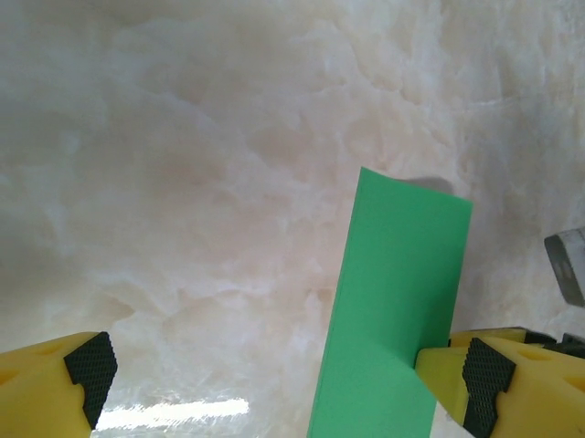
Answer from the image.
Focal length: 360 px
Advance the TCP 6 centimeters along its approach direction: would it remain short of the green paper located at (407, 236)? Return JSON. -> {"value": true}
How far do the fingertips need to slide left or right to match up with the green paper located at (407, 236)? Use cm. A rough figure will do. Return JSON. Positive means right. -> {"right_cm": 7}
